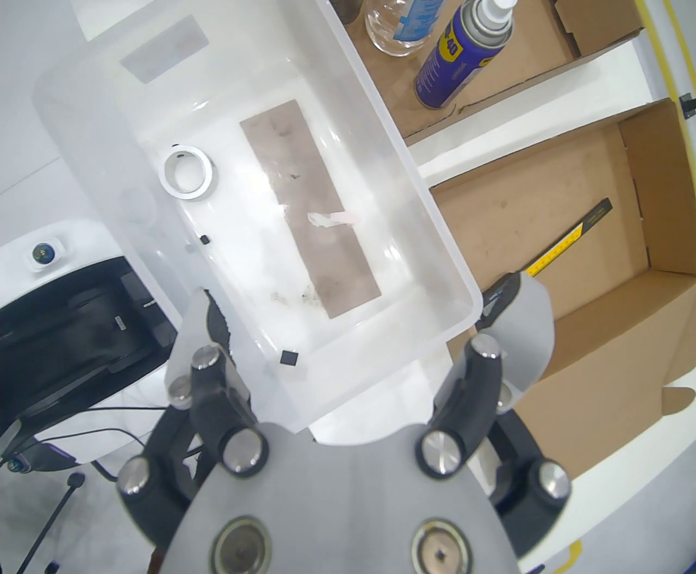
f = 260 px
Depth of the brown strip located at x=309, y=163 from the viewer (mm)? It's about 258 mm away.
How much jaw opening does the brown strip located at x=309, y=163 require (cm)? I'd say 5.9 cm.
